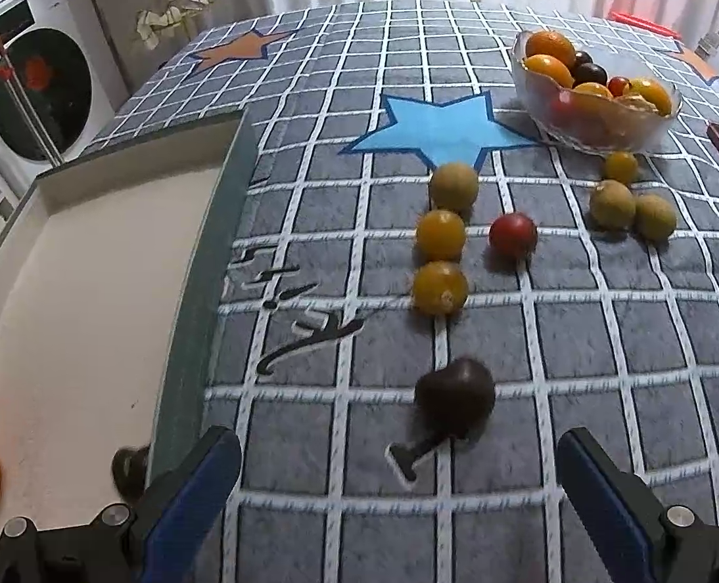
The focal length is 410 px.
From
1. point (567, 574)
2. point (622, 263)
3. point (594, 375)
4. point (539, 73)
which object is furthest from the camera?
point (539, 73)

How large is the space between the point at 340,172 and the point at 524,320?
5.42 inches

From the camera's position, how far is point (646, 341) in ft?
0.480

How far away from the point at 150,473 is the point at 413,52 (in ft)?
1.291

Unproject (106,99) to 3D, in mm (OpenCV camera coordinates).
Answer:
(-1060, -799, 1301)

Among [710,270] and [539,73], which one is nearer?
[710,270]

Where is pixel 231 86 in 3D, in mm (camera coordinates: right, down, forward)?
(-130, -203, 351)

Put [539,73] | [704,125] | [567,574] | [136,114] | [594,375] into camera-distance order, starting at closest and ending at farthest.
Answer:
[567,574] → [594,375] → [539,73] → [704,125] → [136,114]

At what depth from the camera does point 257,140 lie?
0.896ft

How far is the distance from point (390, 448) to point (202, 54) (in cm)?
52.6

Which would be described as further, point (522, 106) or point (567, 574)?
point (522, 106)

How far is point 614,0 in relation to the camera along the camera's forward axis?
1.057 m

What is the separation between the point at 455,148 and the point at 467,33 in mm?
243

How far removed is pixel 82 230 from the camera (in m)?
0.245

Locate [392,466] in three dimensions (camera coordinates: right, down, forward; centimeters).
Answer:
(1.1, 6.3, 13.6)

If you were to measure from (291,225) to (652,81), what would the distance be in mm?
251

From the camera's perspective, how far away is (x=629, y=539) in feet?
0.185

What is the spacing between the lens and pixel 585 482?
3.19 inches

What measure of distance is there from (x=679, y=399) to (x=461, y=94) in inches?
10.15

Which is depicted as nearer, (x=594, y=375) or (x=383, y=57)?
(x=594, y=375)

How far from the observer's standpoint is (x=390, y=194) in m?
0.218

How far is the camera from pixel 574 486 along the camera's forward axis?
0.287 feet

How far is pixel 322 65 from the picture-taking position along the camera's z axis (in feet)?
1.124
